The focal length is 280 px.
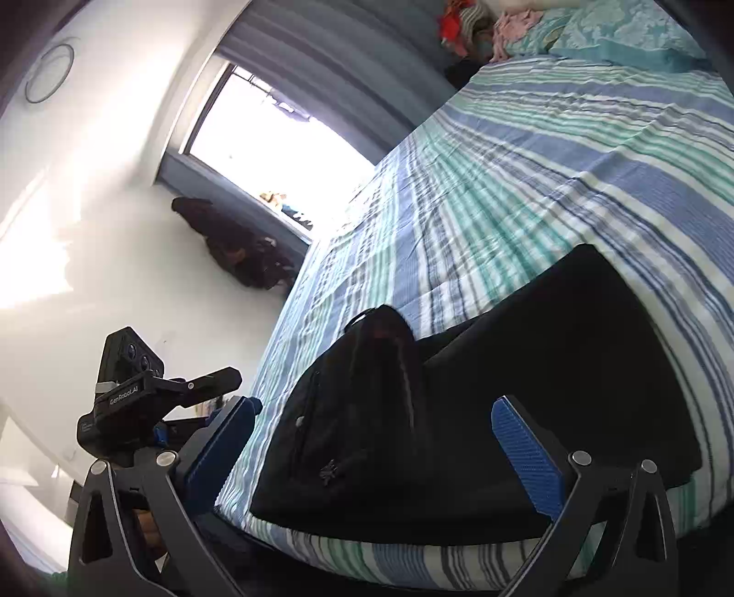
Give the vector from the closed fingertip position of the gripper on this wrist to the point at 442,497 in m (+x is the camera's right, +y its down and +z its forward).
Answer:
(0.047, 0.087, 0.031)

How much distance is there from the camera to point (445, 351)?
238mm

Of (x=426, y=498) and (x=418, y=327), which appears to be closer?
(x=426, y=498)

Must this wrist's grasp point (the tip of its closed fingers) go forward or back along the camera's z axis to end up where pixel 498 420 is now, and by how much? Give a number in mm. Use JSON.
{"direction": "back", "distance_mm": 28}

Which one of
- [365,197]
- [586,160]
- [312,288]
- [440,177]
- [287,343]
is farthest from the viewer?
[365,197]

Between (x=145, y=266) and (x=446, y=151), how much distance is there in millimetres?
2540

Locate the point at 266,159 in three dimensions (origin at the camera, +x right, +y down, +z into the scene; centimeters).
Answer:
(-128.7, -191.1, 289.7)

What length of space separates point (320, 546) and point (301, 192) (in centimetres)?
357.1

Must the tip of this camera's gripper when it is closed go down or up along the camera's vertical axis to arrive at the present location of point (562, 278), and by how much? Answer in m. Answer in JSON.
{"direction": "up", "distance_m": 0.065}

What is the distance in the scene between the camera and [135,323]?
1.641 metres

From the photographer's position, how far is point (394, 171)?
1065 millimetres

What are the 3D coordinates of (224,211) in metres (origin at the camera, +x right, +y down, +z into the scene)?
(-1.553, -1.106, 2.534)

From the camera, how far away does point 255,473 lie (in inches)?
17.44

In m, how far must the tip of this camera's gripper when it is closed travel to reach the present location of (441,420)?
0.099

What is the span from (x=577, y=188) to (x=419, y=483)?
1.081 feet

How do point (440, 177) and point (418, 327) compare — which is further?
point (440, 177)

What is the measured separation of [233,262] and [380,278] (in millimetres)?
2326

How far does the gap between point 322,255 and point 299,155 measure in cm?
246.3

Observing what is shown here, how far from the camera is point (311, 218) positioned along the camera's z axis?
3.377m

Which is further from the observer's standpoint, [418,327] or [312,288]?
[312,288]

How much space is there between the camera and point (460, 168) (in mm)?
557

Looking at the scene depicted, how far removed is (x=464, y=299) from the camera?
11.27 inches

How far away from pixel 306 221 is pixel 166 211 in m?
1.725

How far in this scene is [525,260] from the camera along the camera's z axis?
0.798 feet

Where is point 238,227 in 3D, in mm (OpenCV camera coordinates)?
(-1240, -821, 2319)

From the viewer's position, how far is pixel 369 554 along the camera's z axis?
176mm

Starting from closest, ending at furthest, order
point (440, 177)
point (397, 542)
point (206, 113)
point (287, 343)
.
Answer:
point (397, 542)
point (440, 177)
point (287, 343)
point (206, 113)
